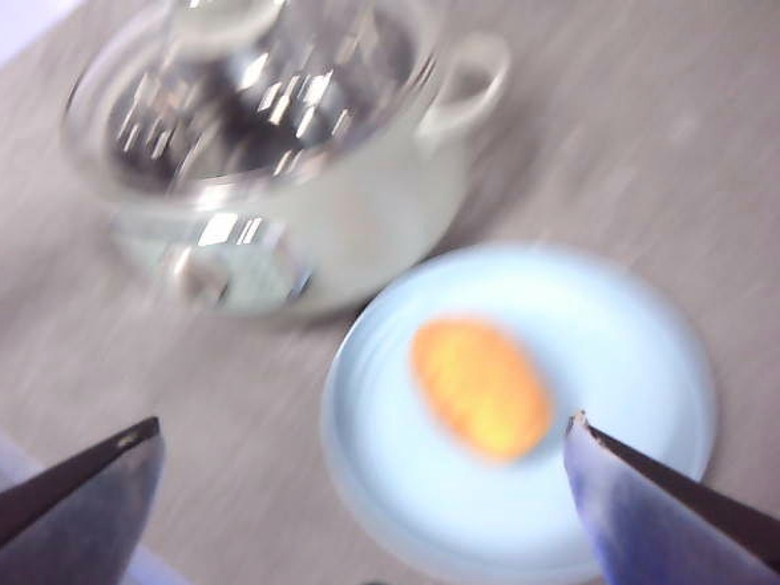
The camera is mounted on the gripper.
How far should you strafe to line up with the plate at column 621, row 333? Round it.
right by 0.15 metres
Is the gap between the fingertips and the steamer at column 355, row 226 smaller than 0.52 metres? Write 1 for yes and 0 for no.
1
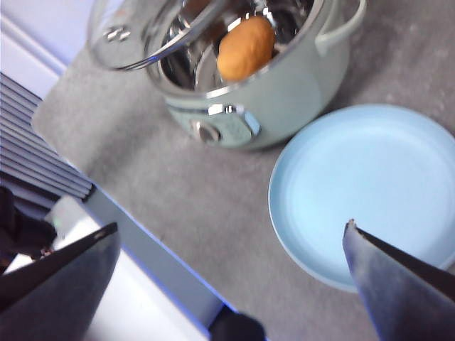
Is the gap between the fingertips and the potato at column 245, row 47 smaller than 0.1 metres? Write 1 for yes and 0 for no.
0
